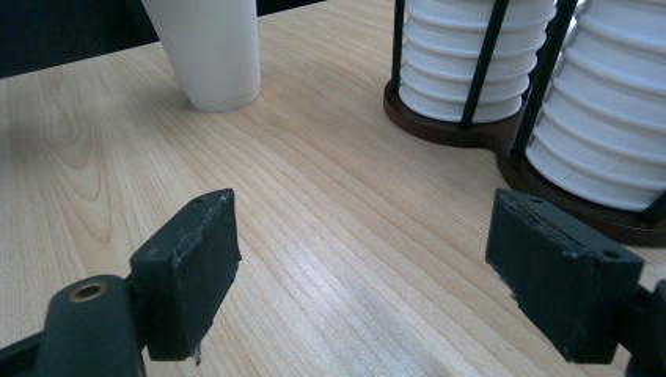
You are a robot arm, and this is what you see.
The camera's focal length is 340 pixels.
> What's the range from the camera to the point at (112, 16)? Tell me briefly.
About 954 millimetres from the camera.
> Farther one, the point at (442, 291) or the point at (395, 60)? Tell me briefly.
The point at (395, 60), it's more distant.
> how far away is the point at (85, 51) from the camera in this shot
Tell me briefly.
Around 934 millimetres.
